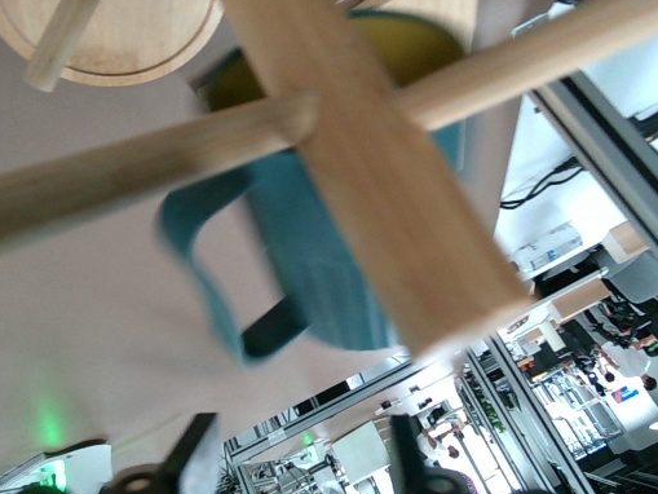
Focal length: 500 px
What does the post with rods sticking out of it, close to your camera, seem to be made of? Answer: It seems to be made of light-coloured wood.
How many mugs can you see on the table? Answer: There is one mug.
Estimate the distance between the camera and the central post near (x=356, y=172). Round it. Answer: Somewhere near 9 cm.
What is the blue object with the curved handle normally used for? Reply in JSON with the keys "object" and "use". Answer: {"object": "mug", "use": "holding drinks"}
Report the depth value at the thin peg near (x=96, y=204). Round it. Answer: The thin peg near (x=96, y=204) sits about 7 cm away.
